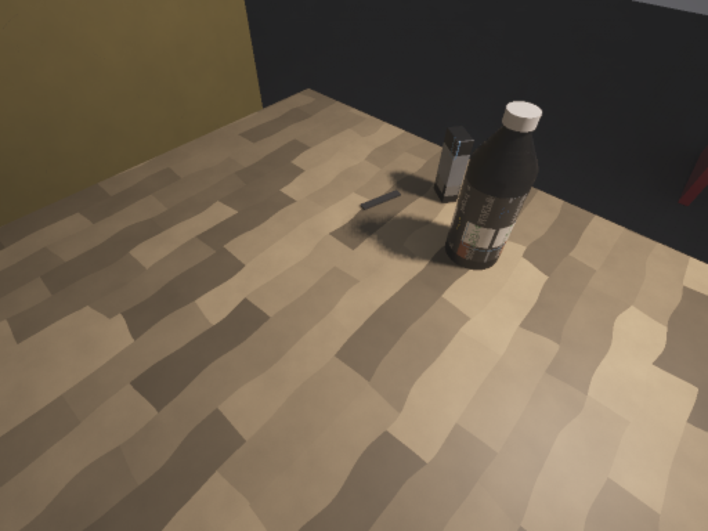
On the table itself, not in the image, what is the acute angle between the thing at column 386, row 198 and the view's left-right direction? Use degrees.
32
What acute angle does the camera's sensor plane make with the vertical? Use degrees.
49
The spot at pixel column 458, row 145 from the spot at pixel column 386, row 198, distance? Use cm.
11.8
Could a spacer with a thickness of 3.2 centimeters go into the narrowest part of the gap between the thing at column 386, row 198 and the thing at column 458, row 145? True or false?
True
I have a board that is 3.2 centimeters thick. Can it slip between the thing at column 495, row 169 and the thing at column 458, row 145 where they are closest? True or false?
True
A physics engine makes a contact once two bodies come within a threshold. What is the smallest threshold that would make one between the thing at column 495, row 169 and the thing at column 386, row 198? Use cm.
9.8
